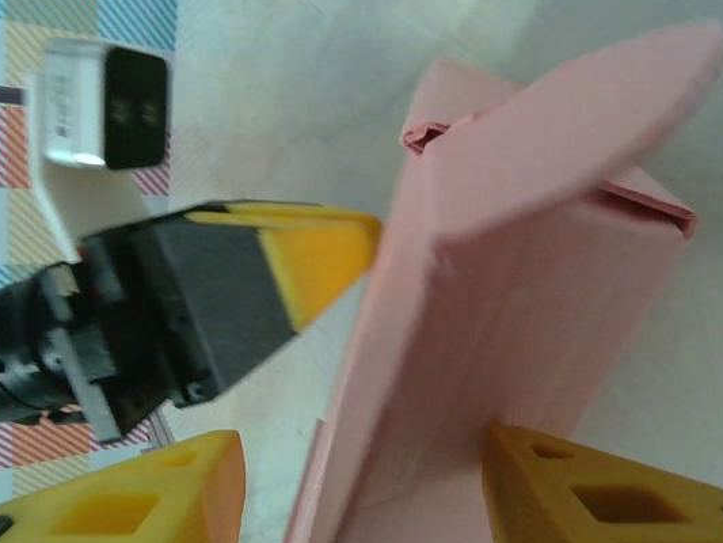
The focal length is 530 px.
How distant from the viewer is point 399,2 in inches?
9.07

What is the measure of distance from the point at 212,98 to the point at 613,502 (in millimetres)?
460

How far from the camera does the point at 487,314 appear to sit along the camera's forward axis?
81 millimetres

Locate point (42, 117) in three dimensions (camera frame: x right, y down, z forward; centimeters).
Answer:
(-10.8, -5.2, 17.6)

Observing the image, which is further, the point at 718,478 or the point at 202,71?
the point at 202,71

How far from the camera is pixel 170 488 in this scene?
0.071 m

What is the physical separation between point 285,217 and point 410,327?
12.1cm

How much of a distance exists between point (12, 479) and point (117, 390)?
63.9 centimetres

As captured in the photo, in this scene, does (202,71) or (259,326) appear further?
(202,71)

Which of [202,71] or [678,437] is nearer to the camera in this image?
[678,437]

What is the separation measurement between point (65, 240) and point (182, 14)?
454 millimetres

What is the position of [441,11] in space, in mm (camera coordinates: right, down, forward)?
(32, -103, 207)

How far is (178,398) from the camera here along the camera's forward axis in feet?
0.606

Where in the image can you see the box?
(522, 323)

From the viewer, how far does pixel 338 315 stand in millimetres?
283

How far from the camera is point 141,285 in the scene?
17.6 cm

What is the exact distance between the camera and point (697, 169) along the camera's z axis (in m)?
0.130

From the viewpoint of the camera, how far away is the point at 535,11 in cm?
17.0
